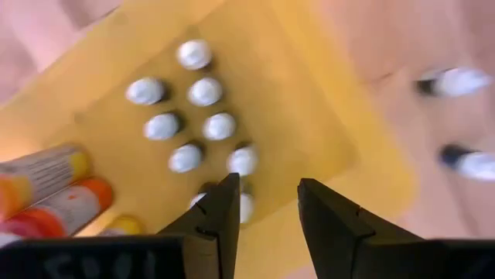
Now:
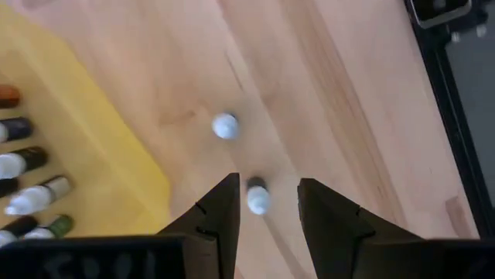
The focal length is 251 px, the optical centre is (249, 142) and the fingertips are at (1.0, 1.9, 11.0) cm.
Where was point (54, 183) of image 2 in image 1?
[240, 148]
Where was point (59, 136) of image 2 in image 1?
[248, 100]
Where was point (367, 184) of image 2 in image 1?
out of view
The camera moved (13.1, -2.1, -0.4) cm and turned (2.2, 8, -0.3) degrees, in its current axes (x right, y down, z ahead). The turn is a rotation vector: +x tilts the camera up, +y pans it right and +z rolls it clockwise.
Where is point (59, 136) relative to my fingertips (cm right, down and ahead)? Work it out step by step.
Match in image 1: (248, 100)
Lens distortion: small
Corrected for the turn = (248, 100) rotated by (-2.2, -8, 0.3) degrees = (213, 109)
Shift in x = 213 − 59 = 154 px
Pixels from centre = 213 − 249 = -36 px
Depth = (focal length × move right − pixels from centre × move ahead) ÷ shift = (251 × 13.1 − (-36) × (-0.4)) ÷ 154 = (3288.1 − 14.4) ÷ 154 = 3273.7 ÷ 154 = 21.3 cm
Right of the camera ≈ -16.3 cm
Down from the camera ≈ -0.5 cm
Offset = (right, down, depth) − fingertips = (-16.3, -0.5, 21.3) − (1.0, 1.9, 11.0) = (-17.3, -2.4, 10.3) cm
Between the fingers? no
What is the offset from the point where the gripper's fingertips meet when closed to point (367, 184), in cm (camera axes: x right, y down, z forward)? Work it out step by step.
Match in image 1: out of view, so can't triangulate
Estimated depth ≈ 23.5 cm
Right of the camera = (x − centre x) × depth ÷ focal length = (367 − 249) × 23.5 ÷ 251 = 11.0 cm
Down from the camera = (y − centre y) × depth ÷ focal length = (184 − 142) × 23.5 ÷ 251 = 3.9 cm
Offset = (right, down, depth) − fingertips = (11.0, 3.9, 23.5) − (1.0, 1.9, 11.0) = (10.0, 2.0, 12.5) cm
Between the fingers? no
